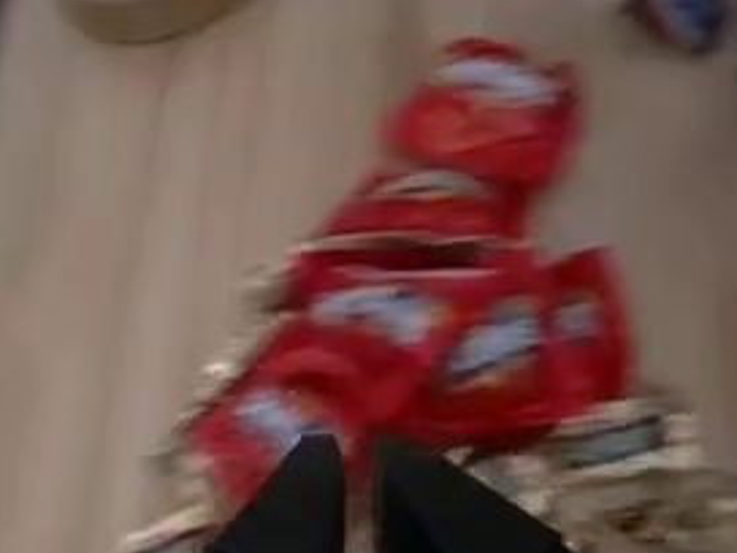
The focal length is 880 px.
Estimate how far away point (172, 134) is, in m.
0.458
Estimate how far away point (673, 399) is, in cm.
31.5
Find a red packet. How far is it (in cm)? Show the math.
Position in the image: (483, 123)
Endpoints: (418, 89), (570, 140)
Apparent size = sqrt((570 - 418)^2 + (140 - 89)^2) = 160 px
True size ≈ 7.2 cm
Depth = focal length * true size / apparent size = 880 * 7.2 / 160 = 39.6 cm
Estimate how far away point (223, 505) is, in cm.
35.1
